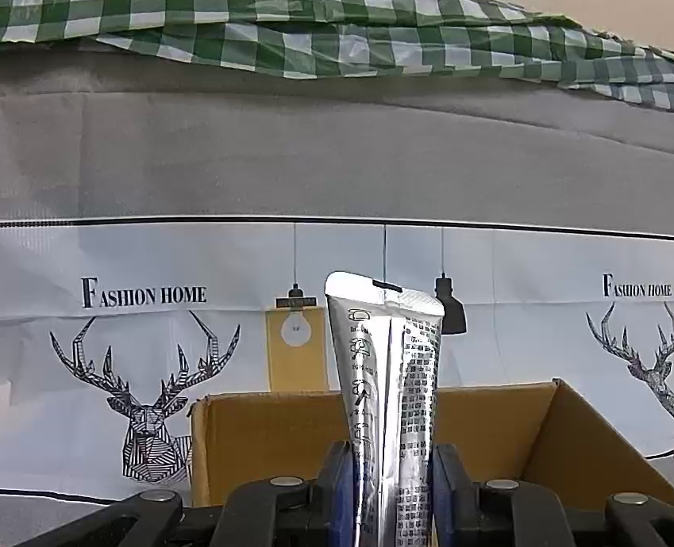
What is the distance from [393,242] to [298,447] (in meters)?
0.30

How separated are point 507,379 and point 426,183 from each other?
0.24 meters

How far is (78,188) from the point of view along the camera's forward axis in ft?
1.75

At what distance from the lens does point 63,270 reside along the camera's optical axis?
1.731ft

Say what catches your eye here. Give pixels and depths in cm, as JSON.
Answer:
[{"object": "green checked cloth", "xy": [255, 15], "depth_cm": 54.6}, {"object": "silver sachet", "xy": [387, 388], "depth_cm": 14.5}, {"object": "open cardboard box", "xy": [580, 435], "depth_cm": 40.7}]

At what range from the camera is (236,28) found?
0.54m

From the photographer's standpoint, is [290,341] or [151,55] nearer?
[151,55]

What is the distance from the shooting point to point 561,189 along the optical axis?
69.4 cm

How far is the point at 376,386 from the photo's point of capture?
146 mm

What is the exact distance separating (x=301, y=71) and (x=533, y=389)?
14.50 inches

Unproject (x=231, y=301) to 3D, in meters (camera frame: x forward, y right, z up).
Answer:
(0.590, -0.107, -0.028)

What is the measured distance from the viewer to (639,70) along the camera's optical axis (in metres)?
0.71

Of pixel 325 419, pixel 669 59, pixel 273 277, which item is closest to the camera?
pixel 325 419

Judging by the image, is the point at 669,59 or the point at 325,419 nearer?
the point at 325,419

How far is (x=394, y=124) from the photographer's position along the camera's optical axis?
62.1 centimetres

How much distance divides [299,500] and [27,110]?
21.11 inches

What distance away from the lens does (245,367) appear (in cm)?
58.9

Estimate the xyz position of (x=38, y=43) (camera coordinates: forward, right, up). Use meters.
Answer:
(0.474, -0.282, 0.218)
